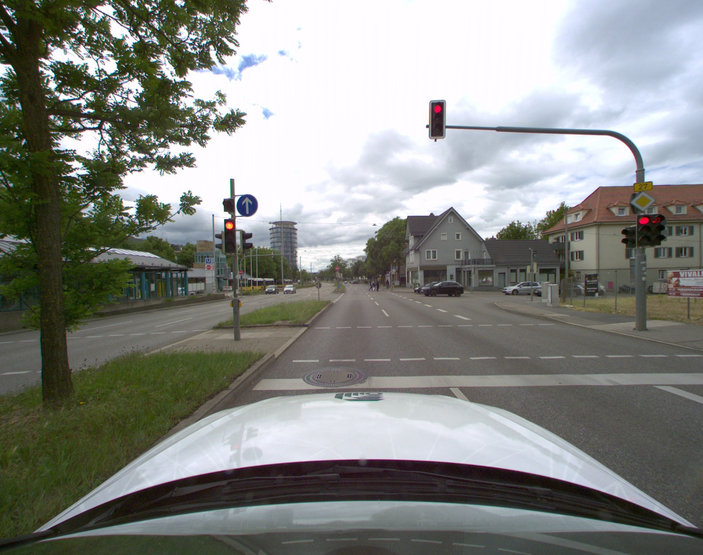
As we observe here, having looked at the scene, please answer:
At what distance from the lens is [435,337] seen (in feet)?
26.0

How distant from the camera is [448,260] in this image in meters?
43.5

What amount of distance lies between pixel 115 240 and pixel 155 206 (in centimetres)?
59

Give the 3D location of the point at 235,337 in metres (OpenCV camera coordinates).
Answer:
(-3.24, 1.67, 8.22)

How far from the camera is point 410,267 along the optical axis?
166ft

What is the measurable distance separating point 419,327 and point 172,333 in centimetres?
797

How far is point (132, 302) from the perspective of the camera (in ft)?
67.8

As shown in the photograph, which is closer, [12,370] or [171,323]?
[12,370]

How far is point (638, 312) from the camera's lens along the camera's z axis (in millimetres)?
10567

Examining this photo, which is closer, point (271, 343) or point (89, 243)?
point (89, 243)

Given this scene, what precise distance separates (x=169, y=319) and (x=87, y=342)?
5.77m

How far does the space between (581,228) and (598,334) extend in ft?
143

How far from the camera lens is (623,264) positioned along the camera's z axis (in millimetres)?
39054

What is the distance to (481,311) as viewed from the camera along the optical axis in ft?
47.9

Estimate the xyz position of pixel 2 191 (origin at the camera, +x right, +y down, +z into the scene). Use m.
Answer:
(-3.54, -0.86, 3.04)

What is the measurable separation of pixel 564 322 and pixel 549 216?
5354 cm

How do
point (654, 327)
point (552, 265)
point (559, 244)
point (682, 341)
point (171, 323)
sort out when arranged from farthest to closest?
point (559, 244) > point (552, 265) > point (171, 323) > point (654, 327) > point (682, 341)

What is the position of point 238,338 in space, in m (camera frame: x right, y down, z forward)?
(-3.02, 1.61, 7.85)

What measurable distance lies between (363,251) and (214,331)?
55771mm

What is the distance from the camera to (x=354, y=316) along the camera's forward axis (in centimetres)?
1288

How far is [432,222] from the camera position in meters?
47.8

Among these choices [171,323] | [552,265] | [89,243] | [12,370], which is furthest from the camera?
[552,265]

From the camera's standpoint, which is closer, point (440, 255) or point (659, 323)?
point (659, 323)
